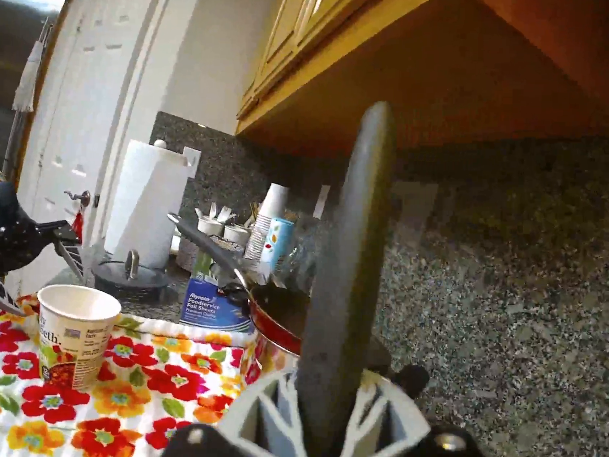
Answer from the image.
Prompt: To get to the handle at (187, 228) in this view, which way must the cup slide, left or right?
Response: right

Prompt: Based on the image, is the cup less than 3cm across? True or false?
Response: false

Prompt: If the handle were slid to the cup, which way would it move in the image, down or up?
Response: down

Prompt: With the handle as the destination, does the cup travel closer to the camera or farther from the camera?
Response: farther

